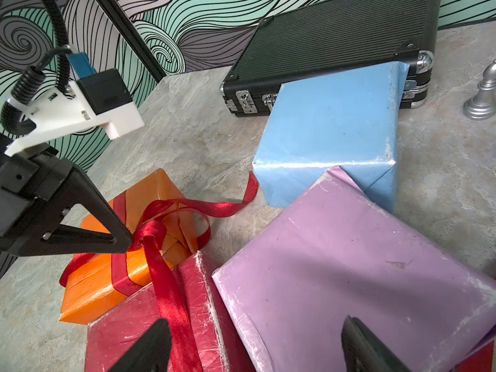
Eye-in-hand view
Input: If you stood opposite the camera facing the lens, which side is the silver pawn on, right or left?
Output: left
Input: To nudge the silver pawn with the gripper, which way should the gripper head, left or right, from the camera's view?
Output: right
Input: Of the two sideways gaps around the red box at column 116, row 330, is the gap to the left border the smaller one?
Output: yes
Input: If the robot turns its camera a little to the right, does the red box at column 116, row 330 move toward the middle of the view?
Output: no
